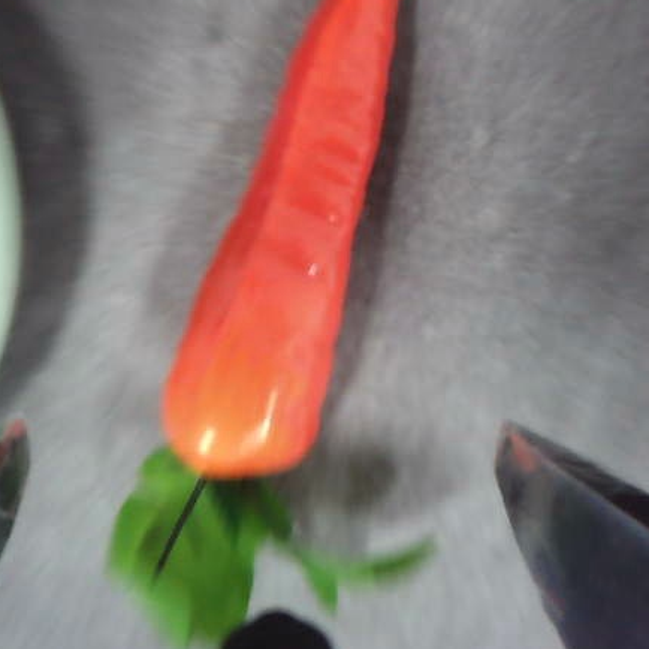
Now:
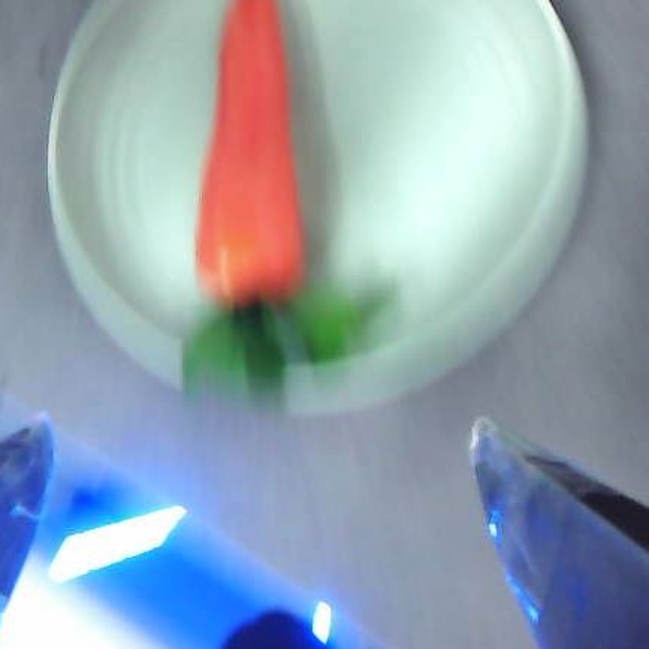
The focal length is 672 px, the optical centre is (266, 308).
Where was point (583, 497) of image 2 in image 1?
on the gripper
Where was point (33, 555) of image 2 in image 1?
on the gripper
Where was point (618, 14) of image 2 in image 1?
out of view
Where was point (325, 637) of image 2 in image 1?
out of view
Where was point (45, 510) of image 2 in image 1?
on the gripper
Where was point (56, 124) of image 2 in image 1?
out of view
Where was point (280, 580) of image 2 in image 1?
out of view
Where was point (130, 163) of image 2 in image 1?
out of view
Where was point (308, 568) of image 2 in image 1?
out of view
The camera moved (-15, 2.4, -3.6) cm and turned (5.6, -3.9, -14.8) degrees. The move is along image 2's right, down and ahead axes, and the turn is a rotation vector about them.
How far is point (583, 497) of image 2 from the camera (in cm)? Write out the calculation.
In image 1: it moves with the camera, so can't triangulate
Depth by eye ≈ 7.8 cm
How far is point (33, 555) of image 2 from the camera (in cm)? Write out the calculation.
In image 1: it moves with the camera, so can't triangulate
Depth by eye ≈ 9.3 cm
